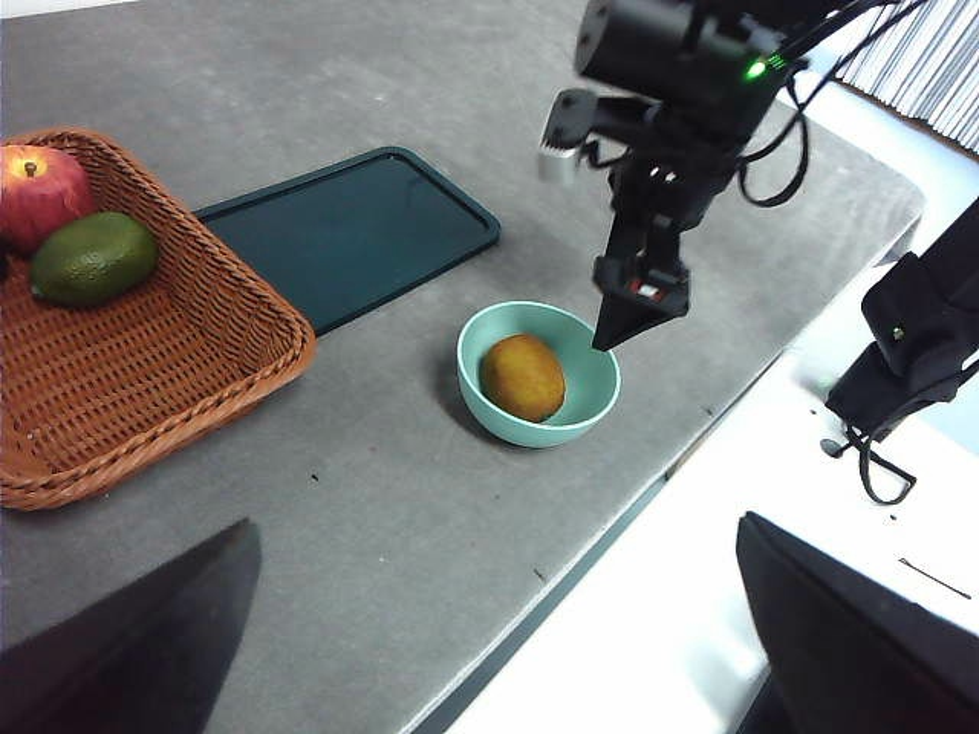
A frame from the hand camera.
If the robot shifts sideways to the camera's left, does it go away from or toward the red apple?
toward
A puck slides from the green fruit located at <100, 256> horizontally toward the left border of the image. Will it go over the image's central vertical line?
no
